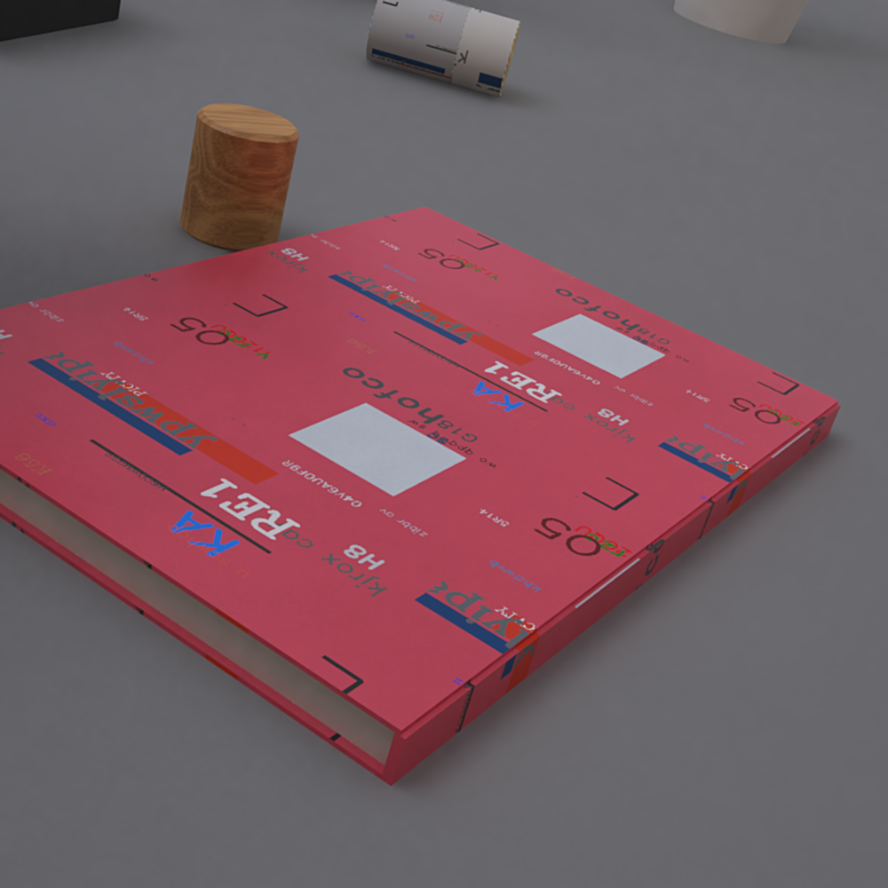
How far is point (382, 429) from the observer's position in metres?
0.29

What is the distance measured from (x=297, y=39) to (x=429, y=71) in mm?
62

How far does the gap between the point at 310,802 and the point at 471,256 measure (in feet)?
0.72

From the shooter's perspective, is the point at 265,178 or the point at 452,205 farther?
the point at 452,205

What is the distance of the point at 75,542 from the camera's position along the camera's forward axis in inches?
9.62

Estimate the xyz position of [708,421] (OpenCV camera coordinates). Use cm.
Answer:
(6.4, -0.5, 33.8)

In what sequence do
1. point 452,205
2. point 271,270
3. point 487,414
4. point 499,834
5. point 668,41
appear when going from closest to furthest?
point 499,834 → point 487,414 → point 271,270 → point 452,205 → point 668,41

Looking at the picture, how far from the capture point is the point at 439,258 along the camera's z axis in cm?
39.0

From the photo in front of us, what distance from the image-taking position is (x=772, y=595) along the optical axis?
0.29m

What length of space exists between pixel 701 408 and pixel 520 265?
8.3cm

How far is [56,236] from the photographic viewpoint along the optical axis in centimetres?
36.6

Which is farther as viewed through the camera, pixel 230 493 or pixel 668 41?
pixel 668 41

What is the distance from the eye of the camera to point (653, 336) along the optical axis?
1.244ft

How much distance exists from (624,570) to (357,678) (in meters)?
0.07

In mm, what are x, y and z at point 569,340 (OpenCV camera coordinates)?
(33, -27, 362)

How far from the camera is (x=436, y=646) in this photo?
0.758 ft

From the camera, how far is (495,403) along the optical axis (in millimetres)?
318
